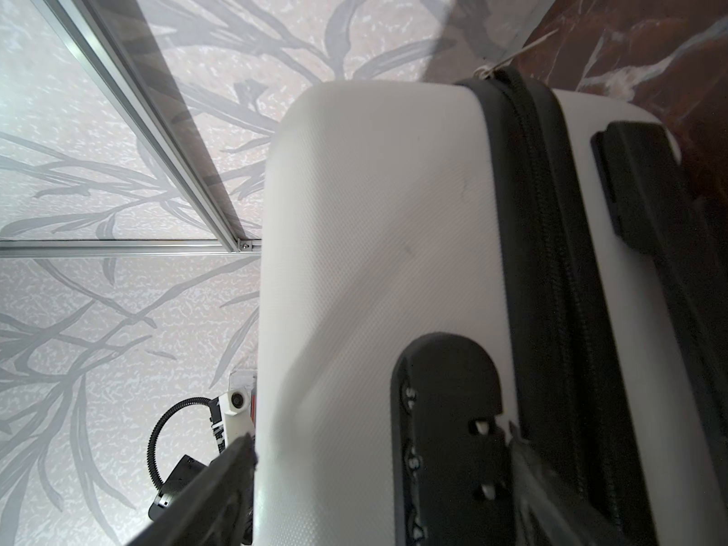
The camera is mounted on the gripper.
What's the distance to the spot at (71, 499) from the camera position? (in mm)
It's 683mm away.

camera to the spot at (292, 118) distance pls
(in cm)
Its depth is about 12.0cm.

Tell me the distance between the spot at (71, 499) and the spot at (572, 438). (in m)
It's about 1.006m.

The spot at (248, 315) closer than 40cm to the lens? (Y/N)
N

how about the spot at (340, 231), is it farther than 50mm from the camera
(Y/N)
Y

